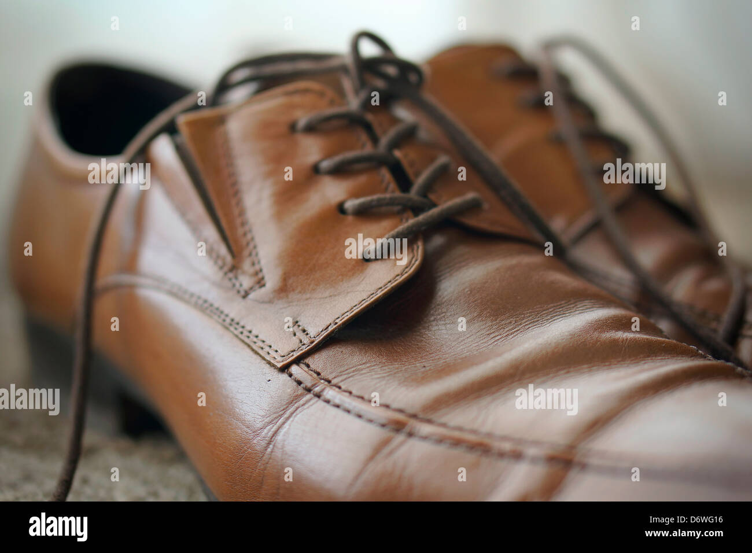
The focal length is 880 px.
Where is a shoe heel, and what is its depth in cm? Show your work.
Position in the image: (103, 383)
Opposite edges: (25, 325), (165, 430)
Size in pixels = sqrt((165 - 25)^2 + (430 - 325)^2) = 175 px
Real size ≈ 5.5 cm
Distance = focal length * real size / size in pixels = 880 * 5.5 / 175 = 27.7 cm
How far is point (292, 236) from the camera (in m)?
0.224
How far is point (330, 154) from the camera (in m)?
0.241
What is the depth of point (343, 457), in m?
0.191
